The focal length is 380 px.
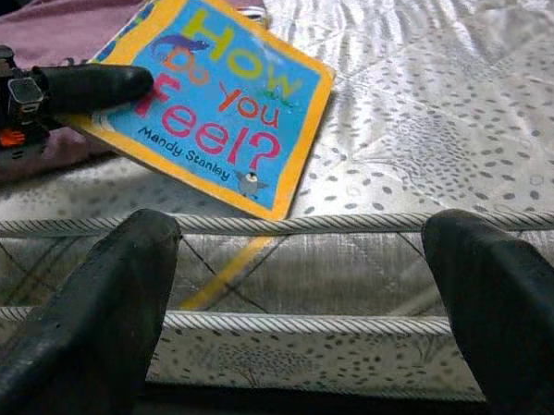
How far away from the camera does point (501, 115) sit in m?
0.307

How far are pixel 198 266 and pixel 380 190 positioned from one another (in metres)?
0.134

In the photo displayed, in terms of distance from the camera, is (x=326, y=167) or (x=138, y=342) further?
(x=326, y=167)

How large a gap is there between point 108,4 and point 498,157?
1.977ft

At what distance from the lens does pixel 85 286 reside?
0.063 meters

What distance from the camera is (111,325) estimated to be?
63 mm

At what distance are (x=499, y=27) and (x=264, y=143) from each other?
349mm

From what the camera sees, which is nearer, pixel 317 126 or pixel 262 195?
pixel 262 195

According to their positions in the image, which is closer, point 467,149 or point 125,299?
point 125,299

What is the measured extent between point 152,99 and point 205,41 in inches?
2.99

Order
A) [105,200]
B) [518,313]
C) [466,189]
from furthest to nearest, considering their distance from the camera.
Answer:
[105,200]
[466,189]
[518,313]

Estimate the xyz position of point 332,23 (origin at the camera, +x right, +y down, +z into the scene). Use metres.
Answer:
(0.075, -0.248, 0.502)

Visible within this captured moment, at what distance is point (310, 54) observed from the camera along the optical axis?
0.438 metres

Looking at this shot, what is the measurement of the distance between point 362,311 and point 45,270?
0.737ft

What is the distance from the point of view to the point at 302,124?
0.308m

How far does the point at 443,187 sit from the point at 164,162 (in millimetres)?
187

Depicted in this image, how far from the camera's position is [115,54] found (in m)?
0.261

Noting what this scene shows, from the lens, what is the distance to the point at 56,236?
0.265 meters

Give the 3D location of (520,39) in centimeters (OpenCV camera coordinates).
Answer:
(26.5, -18.4, 40.6)

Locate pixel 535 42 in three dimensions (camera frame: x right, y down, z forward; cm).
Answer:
(27.3, -17.5, 39.5)

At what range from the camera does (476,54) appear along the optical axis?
1.277 ft

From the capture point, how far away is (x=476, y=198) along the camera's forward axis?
0.244 meters

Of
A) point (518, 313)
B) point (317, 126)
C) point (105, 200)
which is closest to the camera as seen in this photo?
point (518, 313)
